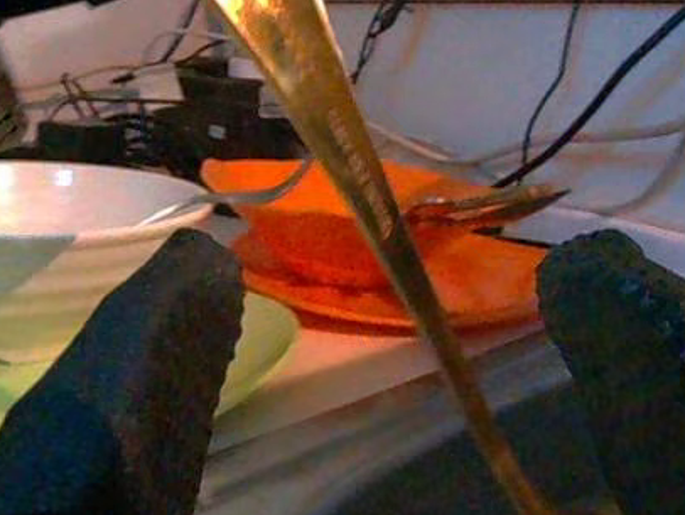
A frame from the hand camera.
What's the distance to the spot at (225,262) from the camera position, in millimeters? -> About 101 millimeters
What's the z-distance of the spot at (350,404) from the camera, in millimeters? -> About 290 millimeters
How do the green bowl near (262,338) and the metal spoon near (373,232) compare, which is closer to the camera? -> The metal spoon
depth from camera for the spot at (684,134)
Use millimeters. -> About 463 millimeters
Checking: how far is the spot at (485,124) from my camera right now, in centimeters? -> About 57.9 centimeters
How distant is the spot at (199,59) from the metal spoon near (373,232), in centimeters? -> About 69.2 centimeters
